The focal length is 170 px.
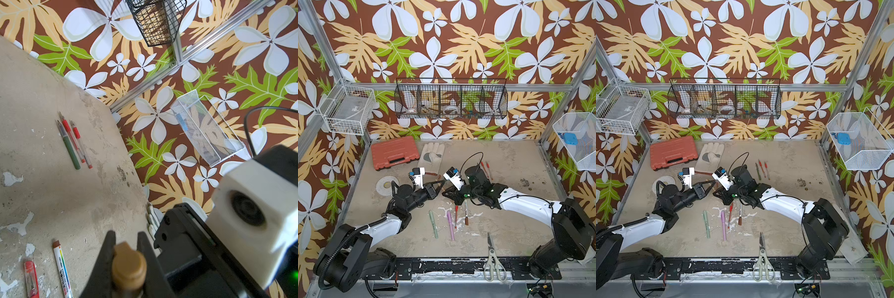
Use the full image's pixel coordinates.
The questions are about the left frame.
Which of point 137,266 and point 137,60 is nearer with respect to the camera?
point 137,266

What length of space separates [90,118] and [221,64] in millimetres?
594

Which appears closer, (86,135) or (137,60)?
(86,135)

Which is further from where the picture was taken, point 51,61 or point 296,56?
point 296,56

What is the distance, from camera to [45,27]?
1.309 ft

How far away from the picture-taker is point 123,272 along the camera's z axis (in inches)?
2.40

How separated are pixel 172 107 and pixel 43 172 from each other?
0.533 metres

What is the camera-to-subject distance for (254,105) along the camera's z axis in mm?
705

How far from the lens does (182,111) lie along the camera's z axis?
0.678m

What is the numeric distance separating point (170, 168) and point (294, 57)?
589mm

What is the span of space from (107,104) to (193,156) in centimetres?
48.6

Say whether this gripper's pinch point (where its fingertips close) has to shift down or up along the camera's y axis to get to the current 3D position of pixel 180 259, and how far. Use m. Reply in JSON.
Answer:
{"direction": "down", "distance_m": 0.024}

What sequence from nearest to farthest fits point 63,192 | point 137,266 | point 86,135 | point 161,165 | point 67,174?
point 137,266, point 63,192, point 67,174, point 86,135, point 161,165

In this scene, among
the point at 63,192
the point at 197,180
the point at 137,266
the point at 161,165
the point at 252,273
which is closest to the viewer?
the point at 137,266

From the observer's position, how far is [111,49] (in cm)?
57.0

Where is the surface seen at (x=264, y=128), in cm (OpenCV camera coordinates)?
(42.1, -7.2, 68.8)

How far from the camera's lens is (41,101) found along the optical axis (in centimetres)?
36.1

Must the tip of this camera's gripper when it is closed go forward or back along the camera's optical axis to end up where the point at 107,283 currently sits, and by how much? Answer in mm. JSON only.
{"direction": "back", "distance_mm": 35}

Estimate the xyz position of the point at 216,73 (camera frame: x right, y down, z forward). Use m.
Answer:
(0.281, -0.306, 0.763)

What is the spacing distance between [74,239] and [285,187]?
0.309m

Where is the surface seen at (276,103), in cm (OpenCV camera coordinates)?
(46.1, -15.9, 68.6)

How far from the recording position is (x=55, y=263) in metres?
0.234

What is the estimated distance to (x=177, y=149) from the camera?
77.7 centimetres

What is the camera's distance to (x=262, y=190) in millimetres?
88

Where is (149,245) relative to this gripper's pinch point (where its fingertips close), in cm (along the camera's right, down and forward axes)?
(1.4, -0.5, -1.2)

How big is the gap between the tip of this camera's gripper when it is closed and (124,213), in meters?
0.414

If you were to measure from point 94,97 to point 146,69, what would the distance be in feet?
0.869
